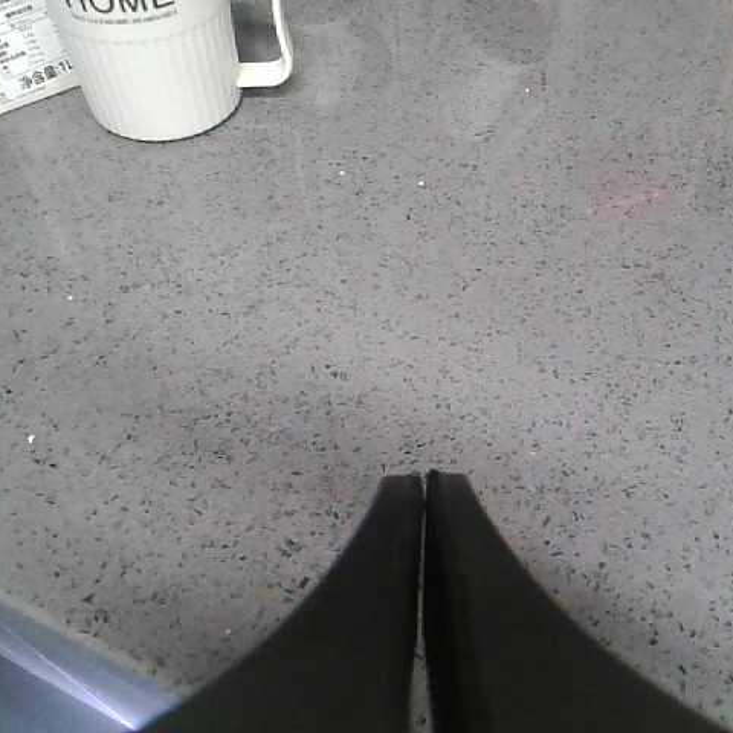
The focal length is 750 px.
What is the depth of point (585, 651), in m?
0.069
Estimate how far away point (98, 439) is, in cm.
26.9
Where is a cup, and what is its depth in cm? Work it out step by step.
Location: (162, 75)
Opposite edges: (78, 71), (290, 71)
Apparent size = 290 - 78 = 212 px
True size ≈ 9.8 cm
Distance from the camera = focal length · true size / apparent size = 750 · 9.8 / 212 = 34.7 cm
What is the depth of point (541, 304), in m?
0.315
